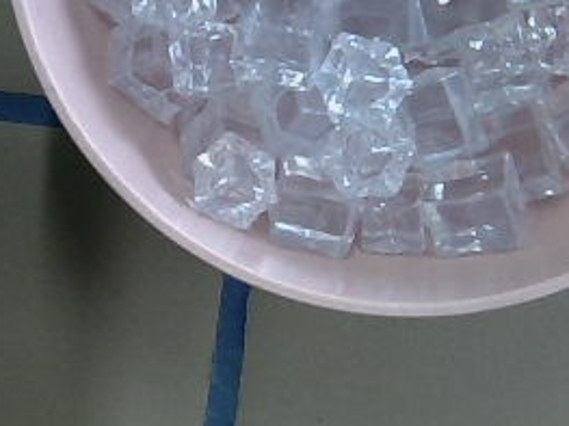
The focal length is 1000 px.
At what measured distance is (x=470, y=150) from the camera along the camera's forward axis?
0.293 m

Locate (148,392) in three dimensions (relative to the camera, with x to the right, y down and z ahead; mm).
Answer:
(-48, 63, 345)

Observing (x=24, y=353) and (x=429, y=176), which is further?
(x=24, y=353)

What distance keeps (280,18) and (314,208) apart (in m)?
0.054

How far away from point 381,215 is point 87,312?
0.114m

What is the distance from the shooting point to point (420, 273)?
0.924 feet

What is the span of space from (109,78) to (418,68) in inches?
3.44

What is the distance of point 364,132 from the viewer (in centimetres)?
28.6

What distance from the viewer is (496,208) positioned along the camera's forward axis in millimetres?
293

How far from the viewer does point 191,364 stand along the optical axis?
34.6cm

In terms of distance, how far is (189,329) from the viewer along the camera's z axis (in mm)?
346

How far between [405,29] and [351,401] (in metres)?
0.134

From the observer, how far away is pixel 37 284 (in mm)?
343

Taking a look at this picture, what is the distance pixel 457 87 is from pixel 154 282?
0.408ft

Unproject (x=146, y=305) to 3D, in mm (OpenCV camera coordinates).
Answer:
(-48, 32, 345)

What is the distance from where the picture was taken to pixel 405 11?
11.17 inches

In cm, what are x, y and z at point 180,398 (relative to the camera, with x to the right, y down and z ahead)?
(-3.6, 6.5, 34.6)

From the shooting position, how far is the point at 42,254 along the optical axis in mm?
343

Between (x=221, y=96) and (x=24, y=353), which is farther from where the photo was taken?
(x=24, y=353)

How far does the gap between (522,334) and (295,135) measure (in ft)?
0.402
